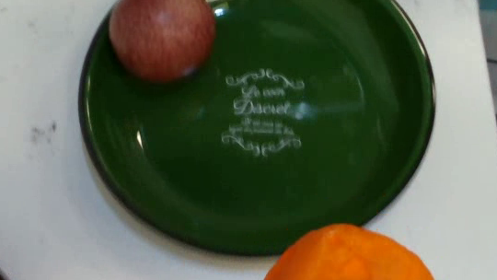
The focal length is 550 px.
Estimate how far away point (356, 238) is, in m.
0.176
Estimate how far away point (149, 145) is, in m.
0.374
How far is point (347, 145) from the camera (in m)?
0.376
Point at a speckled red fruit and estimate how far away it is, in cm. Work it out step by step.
Position in the image: (163, 33)
Opposite edges: (110, 38), (213, 38)
Size in pixels = 213 - 110 = 103 px
Real size: about 6.5 cm
Depth = focal length * real size / size in pixels = 550 * 6.5 / 103 = 34.7 cm
